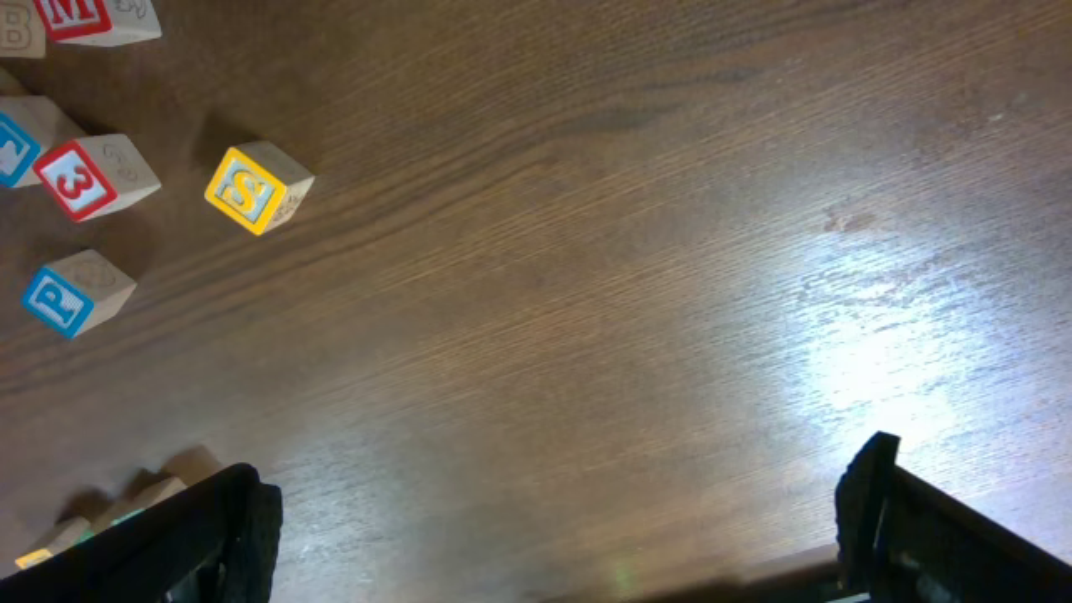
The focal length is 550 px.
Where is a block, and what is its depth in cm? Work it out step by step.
Pixel: (262, 183)
Edges: (235, 220), (281, 151)
Apparent size = √((281 - 235)² + (220 - 151)²) = 83 px
True size ≈ 4.1 cm
Distance = focal length · true size / apparent size = 550 · 4.1 / 83 = 27.2 cm
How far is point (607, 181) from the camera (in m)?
0.271
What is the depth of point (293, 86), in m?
0.262
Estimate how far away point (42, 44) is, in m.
0.259
